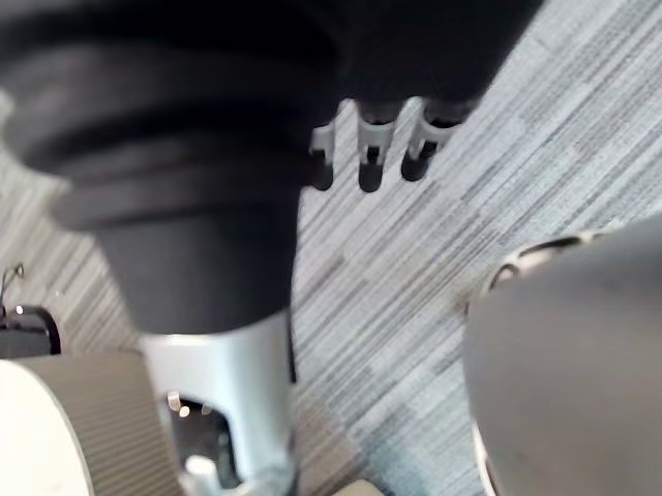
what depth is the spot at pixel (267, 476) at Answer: approx. 80 millimeters
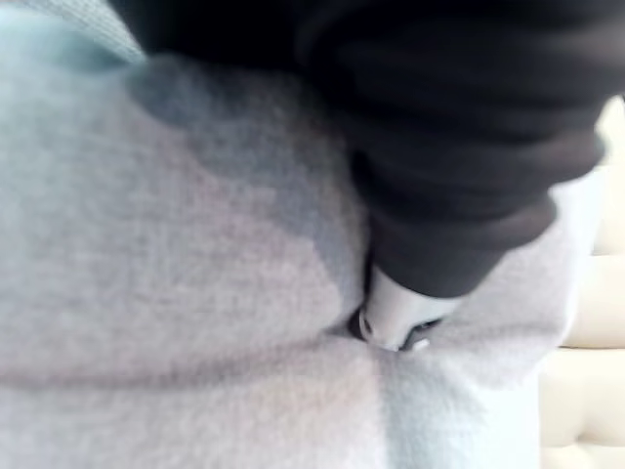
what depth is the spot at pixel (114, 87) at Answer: approx. 64 millimeters
